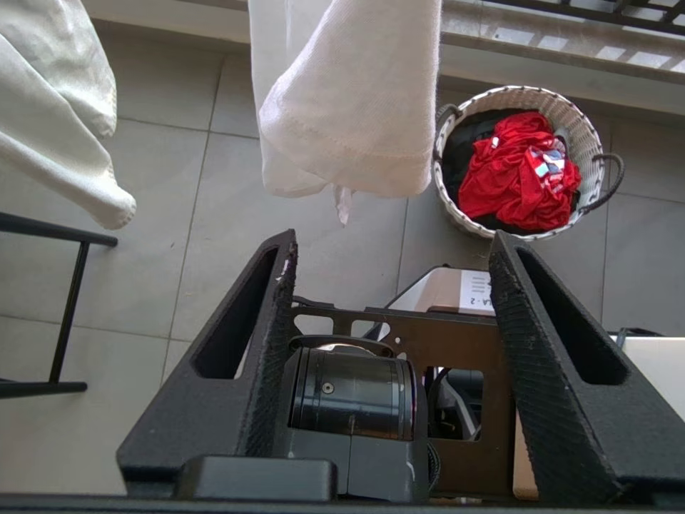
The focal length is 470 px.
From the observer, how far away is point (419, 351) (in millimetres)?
399

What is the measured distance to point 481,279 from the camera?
1028mm

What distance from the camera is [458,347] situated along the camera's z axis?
396 mm

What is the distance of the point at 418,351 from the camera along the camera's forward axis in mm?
400

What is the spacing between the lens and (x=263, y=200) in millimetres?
1260

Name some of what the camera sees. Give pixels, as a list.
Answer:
- red garment (516,170)

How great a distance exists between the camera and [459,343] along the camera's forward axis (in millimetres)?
397
